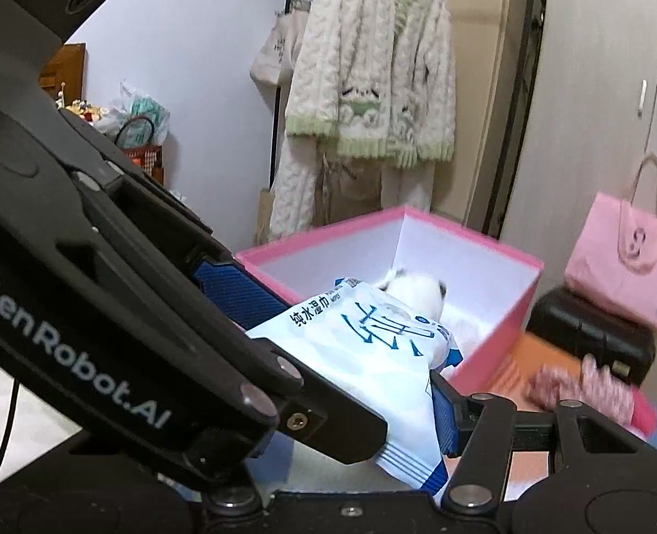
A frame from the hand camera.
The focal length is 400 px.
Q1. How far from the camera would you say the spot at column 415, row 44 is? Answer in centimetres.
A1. Roughly 105.9 centimetres.

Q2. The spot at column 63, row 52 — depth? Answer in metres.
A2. Somewhere near 0.937 metres.

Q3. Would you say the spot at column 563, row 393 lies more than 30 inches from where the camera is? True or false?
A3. false

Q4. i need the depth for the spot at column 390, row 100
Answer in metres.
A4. 1.060 metres, roughly.

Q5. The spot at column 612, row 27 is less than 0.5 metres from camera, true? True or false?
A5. false

